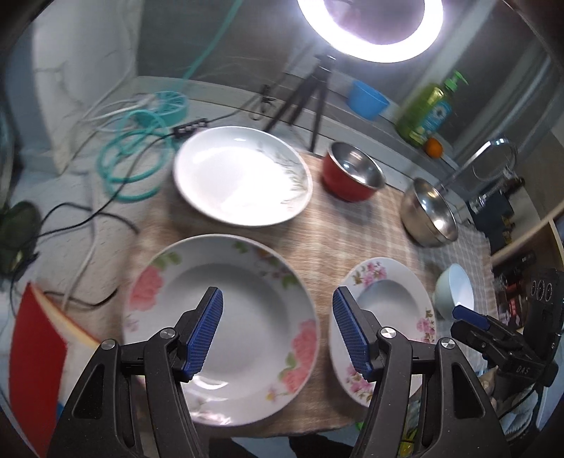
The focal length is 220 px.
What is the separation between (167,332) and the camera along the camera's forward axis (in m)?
0.071

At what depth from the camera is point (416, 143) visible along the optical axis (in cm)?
48.9

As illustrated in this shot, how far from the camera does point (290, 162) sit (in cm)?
31.3

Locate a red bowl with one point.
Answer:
(352, 173)

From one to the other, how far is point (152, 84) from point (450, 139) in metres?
1.005

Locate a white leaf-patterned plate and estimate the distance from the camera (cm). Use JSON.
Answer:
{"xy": [239, 175], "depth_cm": 29.1}

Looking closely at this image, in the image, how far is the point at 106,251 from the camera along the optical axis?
0.676 feet

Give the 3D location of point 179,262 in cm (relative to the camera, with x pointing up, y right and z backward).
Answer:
(-2.7, -9.2, -18.6)

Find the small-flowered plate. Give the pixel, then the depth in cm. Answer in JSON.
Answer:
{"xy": [387, 302], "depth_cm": 26.5}

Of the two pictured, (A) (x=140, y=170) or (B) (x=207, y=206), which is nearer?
(B) (x=207, y=206)

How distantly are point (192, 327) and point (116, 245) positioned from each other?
218 millimetres

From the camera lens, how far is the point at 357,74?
0.450 metres

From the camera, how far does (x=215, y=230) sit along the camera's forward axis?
0.242 m

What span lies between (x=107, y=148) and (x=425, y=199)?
61.8 centimetres

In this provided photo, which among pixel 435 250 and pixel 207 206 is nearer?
pixel 207 206

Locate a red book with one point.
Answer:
(35,352)

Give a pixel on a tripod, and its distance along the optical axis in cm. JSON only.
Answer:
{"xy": [320, 75], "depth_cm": 29.8}

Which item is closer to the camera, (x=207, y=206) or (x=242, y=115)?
(x=207, y=206)

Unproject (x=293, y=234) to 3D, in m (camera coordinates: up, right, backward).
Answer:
(-0.001, 0.020, -0.273)

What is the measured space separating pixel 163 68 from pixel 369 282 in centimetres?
59.2

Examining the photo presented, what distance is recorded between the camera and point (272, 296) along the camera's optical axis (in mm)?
209

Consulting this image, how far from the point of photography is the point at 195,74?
1.202 feet

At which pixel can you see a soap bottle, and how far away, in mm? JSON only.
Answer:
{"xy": [427, 109], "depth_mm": 395}
